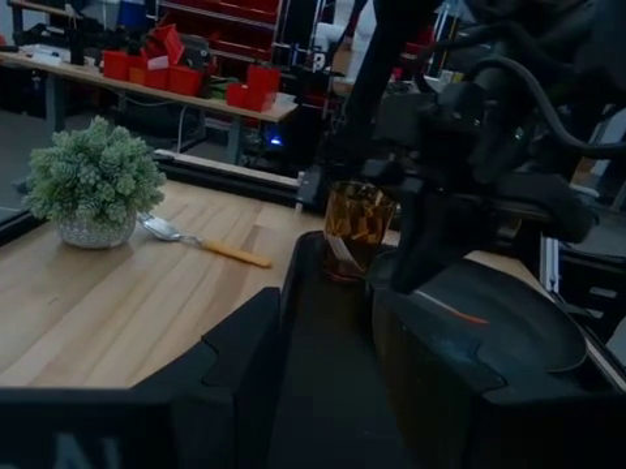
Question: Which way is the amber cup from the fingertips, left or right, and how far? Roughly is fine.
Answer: 3 inches to the right

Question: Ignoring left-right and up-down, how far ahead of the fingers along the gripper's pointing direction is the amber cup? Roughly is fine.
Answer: ~16 inches

